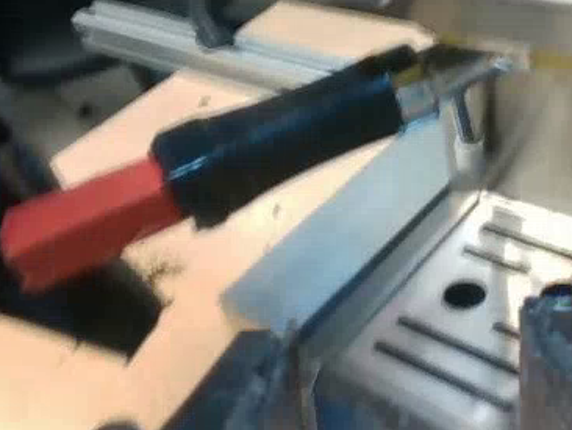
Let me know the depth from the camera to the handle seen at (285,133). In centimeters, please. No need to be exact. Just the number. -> 30
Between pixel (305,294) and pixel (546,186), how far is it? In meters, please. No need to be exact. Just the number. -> 0.12
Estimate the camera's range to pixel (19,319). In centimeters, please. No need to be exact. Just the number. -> 31
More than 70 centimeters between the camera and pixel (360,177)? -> nope
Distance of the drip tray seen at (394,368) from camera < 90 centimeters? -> yep
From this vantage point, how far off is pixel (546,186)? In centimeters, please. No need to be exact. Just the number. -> 41
